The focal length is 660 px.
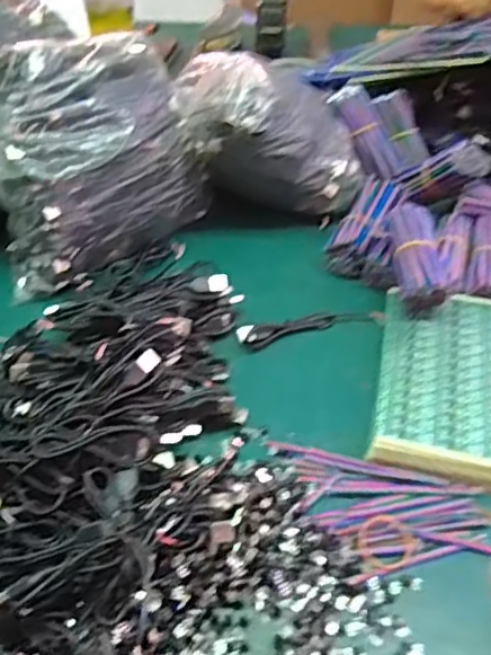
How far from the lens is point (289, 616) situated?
410 mm

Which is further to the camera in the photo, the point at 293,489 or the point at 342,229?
the point at 342,229

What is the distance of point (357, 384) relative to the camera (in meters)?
0.533

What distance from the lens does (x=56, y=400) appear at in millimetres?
467

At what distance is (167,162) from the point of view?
1.996ft

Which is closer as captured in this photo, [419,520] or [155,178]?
[419,520]

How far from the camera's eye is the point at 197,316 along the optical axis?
0.559 metres

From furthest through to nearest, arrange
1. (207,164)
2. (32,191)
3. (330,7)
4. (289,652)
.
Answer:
(330,7) > (207,164) > (32,191) > (289,652)

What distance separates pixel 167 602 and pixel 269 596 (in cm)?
6.1

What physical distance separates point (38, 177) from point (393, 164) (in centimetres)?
35.2

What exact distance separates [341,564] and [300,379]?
0.151 m

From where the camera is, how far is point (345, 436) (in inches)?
19.81

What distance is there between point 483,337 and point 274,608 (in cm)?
26.2

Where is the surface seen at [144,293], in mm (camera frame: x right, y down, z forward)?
(-84, -29, 544)

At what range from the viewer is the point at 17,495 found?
17.03 inches

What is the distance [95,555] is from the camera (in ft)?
1.295

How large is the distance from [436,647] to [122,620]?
0.585ft

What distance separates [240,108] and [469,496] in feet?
1.171

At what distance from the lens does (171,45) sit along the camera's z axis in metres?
0.971

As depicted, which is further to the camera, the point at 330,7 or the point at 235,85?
the point at 330,7

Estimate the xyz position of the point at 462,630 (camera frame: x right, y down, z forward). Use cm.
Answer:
(12.2, 17.0, 40.6)

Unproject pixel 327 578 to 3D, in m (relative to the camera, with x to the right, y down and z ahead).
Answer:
(0.048, 0.150, 0.425)

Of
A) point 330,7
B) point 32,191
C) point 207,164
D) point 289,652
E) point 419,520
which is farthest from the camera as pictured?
point 330,7
